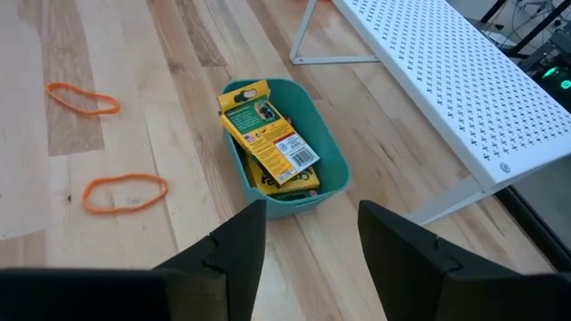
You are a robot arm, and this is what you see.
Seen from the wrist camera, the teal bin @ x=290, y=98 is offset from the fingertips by 6mm to the left.
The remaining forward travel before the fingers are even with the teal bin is 266mm.
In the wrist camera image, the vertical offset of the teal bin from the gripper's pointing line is 4mm up.
